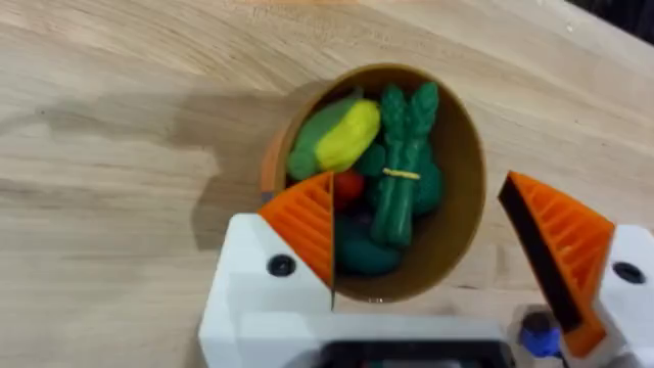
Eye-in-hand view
Question: What's the camera depth reading for the surface at (169, 140), in cm? Tell me briefly.
Answer: 22.9 cm or so.

Question: Which is more close to camera, the surface at (40, 309) or the surface at (437, 301)? Tell me briefly.
Answer: The surface at (40, 309).

Question: checking depth order, the surface at (269, 52) or the surface at (72, 302) nearer the camera? Answer in a sentence.
Answer: That's the surface at (72, 302).

Question: which one closer to camera, the surface at (184, 136) or the surface at (452, 50)? Answer in a sentence.
Answer: The surface at (184, 136) sits closer.

Question: What is the direct line distance between the surface at (452, 50) and the surface at (437, 301), in cm? Tell me briefly.
Answer: Looks like 21.1 cm.

